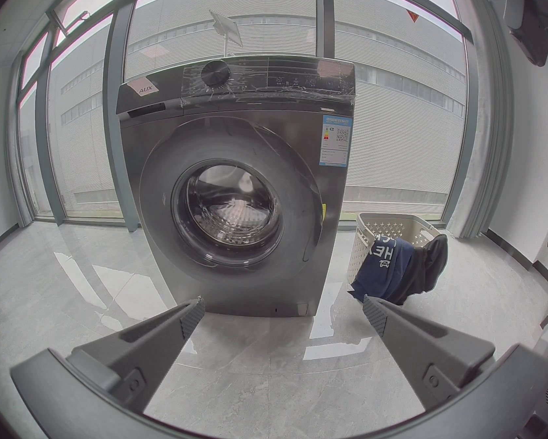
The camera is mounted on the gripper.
The vector from the surface at (391,125) to the surface at (255,231) has a length of 126.8 centimeters.
The surface at (362,236) sits 65.9 centimeters from the camera.
A string stretched from the surface at (362,236) to the surface at (223,256) would measure 54.5 centimeters.
Going straight from the surface at (263,75) to the surface at (356,185) covers 112.9 centimeters.
The distance from the camera to the surface at (356,185) is 120.3 centimeters.
